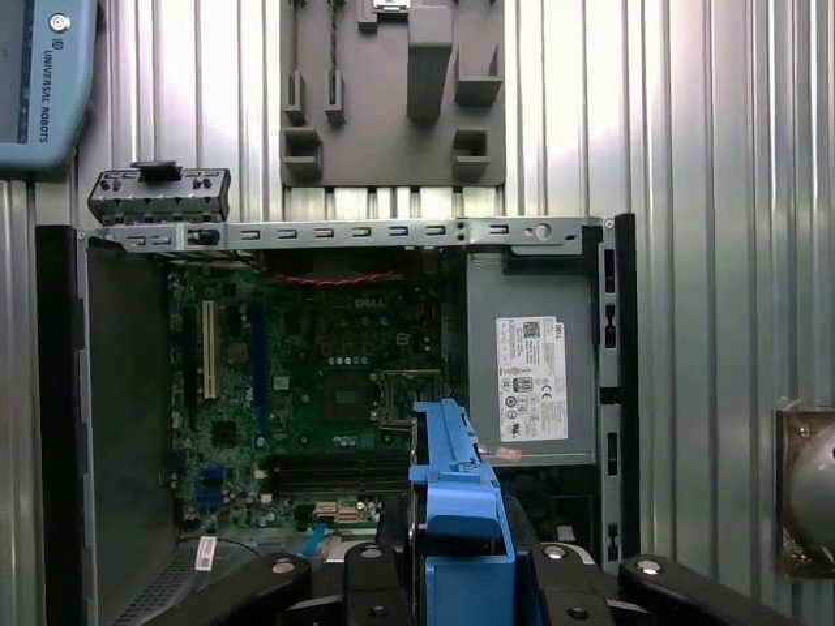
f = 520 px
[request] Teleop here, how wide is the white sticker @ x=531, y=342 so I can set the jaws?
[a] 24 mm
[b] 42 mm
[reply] b
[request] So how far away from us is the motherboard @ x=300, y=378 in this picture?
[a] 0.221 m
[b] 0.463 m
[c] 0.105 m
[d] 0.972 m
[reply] b
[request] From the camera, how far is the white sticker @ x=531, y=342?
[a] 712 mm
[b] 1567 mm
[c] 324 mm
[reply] c
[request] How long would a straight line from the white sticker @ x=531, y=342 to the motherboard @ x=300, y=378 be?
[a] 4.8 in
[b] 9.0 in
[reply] b
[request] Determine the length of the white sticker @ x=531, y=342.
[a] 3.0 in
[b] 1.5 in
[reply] a
